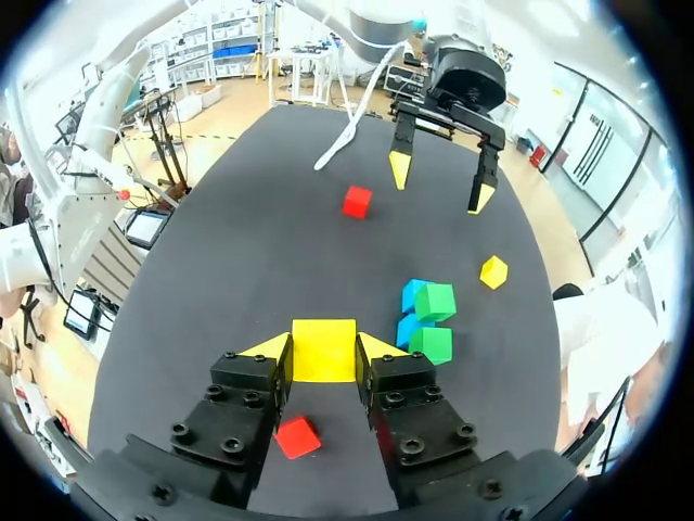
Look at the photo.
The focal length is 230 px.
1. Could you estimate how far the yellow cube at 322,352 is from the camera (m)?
I'd say 0.109 metres.
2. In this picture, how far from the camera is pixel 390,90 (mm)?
About 2857 millimetres from the camera.
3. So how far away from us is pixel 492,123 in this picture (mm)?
Close to 179 millimetres.
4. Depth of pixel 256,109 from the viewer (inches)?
Estimated at 87.2 inches.
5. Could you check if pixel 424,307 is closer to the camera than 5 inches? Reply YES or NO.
NO
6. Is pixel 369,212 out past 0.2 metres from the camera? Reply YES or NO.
YES
